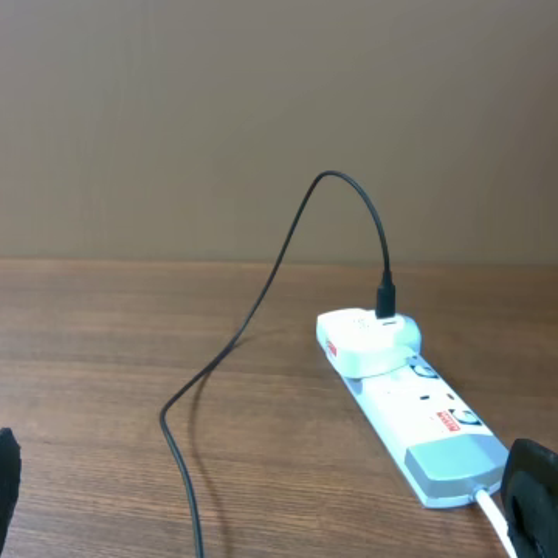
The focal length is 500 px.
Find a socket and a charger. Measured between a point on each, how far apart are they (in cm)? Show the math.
Socket: pixel (409, 402), depth ≈ 34.5 cm
Charger: pixel (369, 341), depth ≈ 36.6 cm
Gap across the image ≈ 4.6 cm
Depth gap = 36.6 − 34.5 = 2.1 cm
Total distance = √(gap across the image² + depth gap²) = √(4.6² + 2.1²) = 5.1 cm
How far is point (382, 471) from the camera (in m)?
0.32
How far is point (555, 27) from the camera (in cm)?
48.7
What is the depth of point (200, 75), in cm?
55.3
